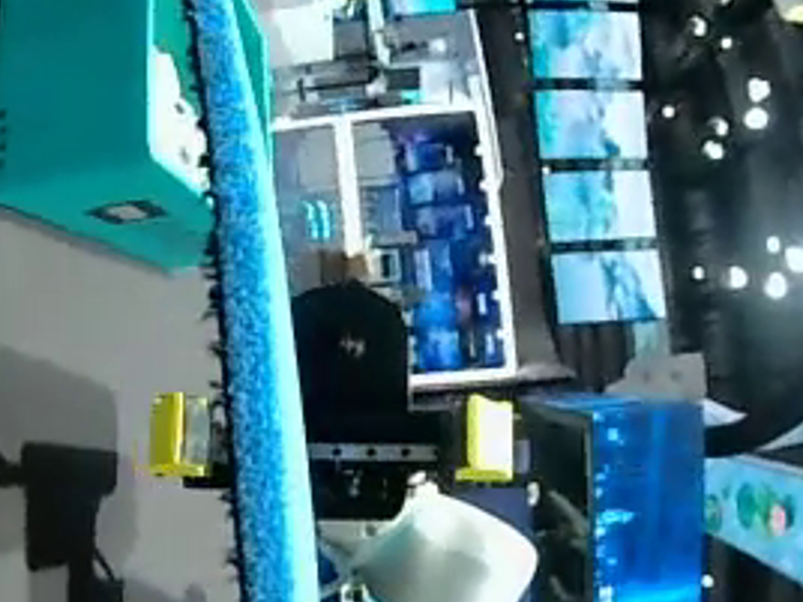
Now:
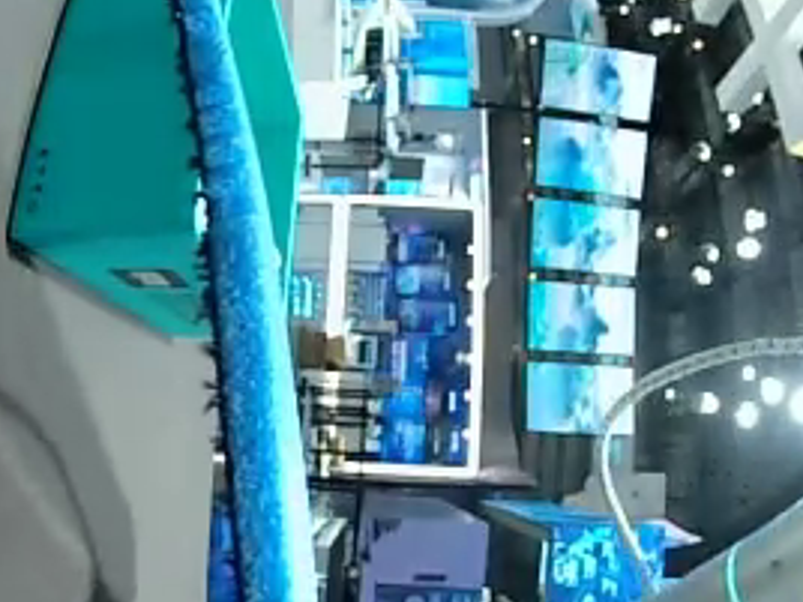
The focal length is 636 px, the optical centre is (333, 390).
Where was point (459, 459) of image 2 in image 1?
[497, 360]
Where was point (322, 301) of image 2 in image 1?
[338, 221]
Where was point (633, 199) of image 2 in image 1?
[635, 81]
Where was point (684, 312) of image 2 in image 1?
[701, 188]
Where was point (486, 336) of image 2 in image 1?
[507, 235]
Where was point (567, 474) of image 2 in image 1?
[606, 362]
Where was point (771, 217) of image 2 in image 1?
[775, 85]
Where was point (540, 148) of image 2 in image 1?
[534, 41]
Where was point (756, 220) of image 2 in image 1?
[760, 89]
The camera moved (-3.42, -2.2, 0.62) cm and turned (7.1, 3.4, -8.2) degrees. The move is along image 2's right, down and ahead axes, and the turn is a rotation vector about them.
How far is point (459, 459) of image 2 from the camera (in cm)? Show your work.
Match in image 1: (497, 360)
Lens distortion: small
With the camera's turn undone = (497, 360) rotated by (-7.1, -3.4, 8.2) degrees = (455, 459)
Disparity in x = 455 - 459 = -4 px, too small to triangulate
Estimated depth: about 676.6 cm
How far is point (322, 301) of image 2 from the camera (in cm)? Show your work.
Match in image 1: (338, 221)
Lens distortion: small
With the camera's turn undone = (338, 221) rotated by (-7.1, -3.4, 8.2) degrees = (319, 303)
Disparity in x = 319 - 322 = -3 px, too small to triangulate
Estimated depth: about 688.0 cm
